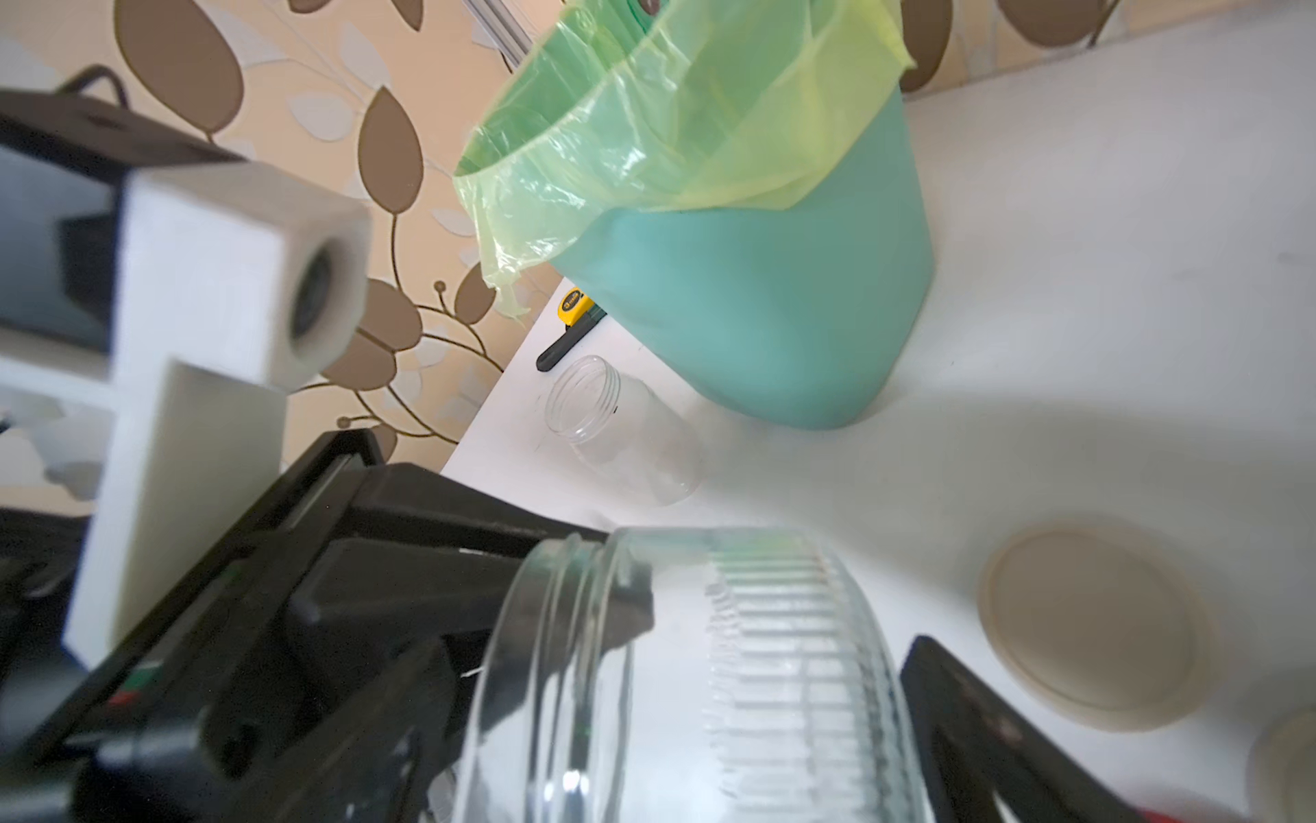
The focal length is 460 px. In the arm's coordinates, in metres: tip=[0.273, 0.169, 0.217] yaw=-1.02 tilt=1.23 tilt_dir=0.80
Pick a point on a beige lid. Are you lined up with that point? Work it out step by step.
Beige lid: pixel (1094, 618)
Where the gripper would land if lowered vertically: (918, 754)
Gap right in the picture ~ 0.091 m
Gap up in the picture ~ 0.044 m
Picture right, in the arm's axes = (cos(yaw), sin(yaw)) = (cos(-1.02), sin(-1.02)) = (0.523, -0.852)
Picture up, in the arm's axes = (-sin(yaw), cos(yaw)) = (0.852, 0.523)
Move = gap right * picture right + gap up * picture up = 0.091 * (0.523, -0.852) + 0.044 * (0.852, 0.523) = (0.085, -0.055) m
New position = tip + move = (0.273, 0.169) + (0.085, -0.055) = (0.358, 0.114) m
Distance to move = sqrt(0.085**2 + (-0.055)**2) = 0.101 m
Lined up (within 0.02 m)? 0.101 >= 0.02, so no
